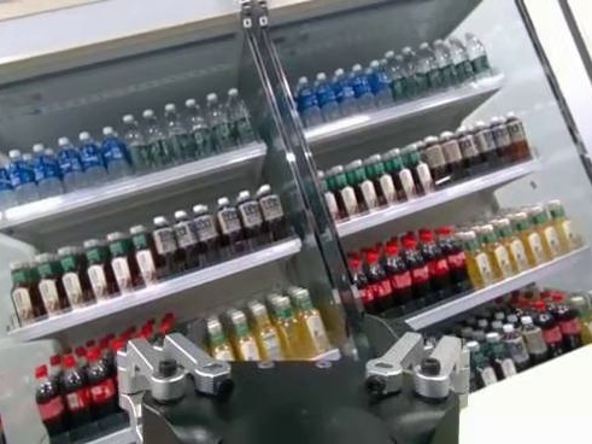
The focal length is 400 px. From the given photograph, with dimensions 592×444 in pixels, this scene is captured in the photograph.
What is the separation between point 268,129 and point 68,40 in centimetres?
64.0

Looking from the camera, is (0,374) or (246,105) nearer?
(0,374)

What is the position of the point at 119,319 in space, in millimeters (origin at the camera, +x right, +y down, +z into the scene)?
(-635, 349, 1375)

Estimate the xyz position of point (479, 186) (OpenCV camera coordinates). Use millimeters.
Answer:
(635, -123, 1445)

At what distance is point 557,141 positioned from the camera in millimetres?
1493

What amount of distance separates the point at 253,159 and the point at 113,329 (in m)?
0.792

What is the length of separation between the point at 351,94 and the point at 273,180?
1.395 ft

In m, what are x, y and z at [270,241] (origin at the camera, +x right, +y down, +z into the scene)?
(-0.086, 0.066, 1.309)

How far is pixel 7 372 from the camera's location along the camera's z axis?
100.7cm

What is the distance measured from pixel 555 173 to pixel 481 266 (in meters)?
0.476

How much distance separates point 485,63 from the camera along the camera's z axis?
159.8cm

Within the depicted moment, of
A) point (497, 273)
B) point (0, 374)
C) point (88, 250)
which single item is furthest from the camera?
point (497, 273)

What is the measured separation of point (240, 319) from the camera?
1.213m

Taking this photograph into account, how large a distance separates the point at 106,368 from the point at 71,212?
19.78 inches

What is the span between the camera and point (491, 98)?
1.689 metres

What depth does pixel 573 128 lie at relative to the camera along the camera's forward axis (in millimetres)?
1444

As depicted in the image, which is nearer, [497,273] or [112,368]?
[112,368]

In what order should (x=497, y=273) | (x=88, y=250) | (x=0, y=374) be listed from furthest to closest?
(x=497, y=273), (x=88, y=250), (x=0, y=374)

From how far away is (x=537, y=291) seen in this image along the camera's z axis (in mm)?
1685

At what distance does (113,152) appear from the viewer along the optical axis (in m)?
1.233

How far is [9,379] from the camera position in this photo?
0.998 m

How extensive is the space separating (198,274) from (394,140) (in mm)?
1007

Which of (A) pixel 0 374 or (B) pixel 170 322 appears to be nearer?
(A) pixel 0 374
